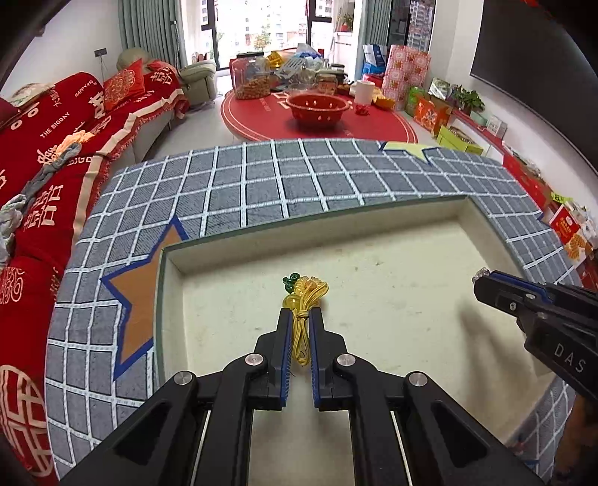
[request] Please report the distance between the lens and point column 363, row 66.
[reply] Roughly 2.225 metres.
[request] What depth does the camera see point column 462, row 392 at?
[reply] Looks like 0.114 metres.
[request] From the camera, how far is point column 213, row 215?
[reply] Its depth is about 0.209 metres.
[request] Would point column 187, row 170 be more than 0.2 metres from the camera in this shot?
[reply] Yes
